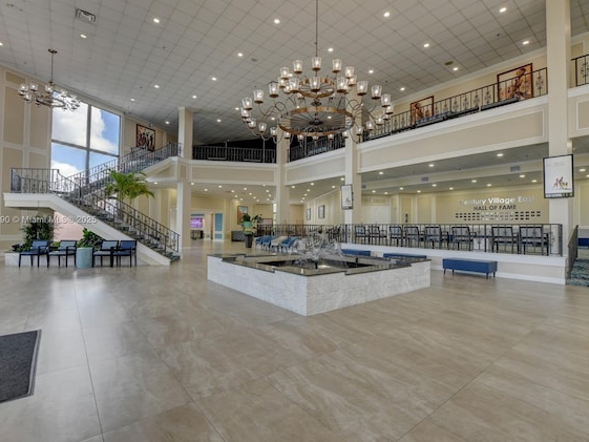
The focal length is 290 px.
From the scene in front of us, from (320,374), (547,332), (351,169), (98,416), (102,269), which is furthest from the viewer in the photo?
(351,169)

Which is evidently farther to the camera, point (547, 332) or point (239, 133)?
point (239, 133)

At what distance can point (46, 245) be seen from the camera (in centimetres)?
945

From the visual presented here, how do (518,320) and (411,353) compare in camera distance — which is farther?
(518,320)

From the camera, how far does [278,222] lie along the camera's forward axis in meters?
15.1

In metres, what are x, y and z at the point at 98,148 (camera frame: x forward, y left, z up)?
(14.42, 9.54, 3.53)

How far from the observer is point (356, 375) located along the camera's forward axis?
8.27ft

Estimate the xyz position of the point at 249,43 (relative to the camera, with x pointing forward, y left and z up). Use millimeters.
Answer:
(9173, 1401, 5529)

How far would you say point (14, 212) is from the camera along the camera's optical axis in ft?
38.2

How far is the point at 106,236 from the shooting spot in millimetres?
9802

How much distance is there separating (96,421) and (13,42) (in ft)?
42.4

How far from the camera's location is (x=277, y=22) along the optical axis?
811 cm

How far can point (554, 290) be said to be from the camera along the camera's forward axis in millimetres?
5903

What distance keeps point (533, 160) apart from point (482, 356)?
973cm

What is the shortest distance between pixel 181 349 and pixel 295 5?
8.12 meters

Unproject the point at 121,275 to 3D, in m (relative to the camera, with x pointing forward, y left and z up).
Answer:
(7.49, 4.37, -1.38)

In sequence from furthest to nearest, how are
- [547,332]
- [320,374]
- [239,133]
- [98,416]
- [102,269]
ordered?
[239,133] > [102,269] > [547,332] > [320,374] > [98,416]

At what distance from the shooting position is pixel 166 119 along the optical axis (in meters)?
16.1

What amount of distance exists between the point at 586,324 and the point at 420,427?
361 centimetres

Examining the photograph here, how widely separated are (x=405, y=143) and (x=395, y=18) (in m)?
3.75

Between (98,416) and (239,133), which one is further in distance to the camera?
(239,133)

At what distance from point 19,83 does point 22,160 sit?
300 cm

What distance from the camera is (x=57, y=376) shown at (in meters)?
2.53
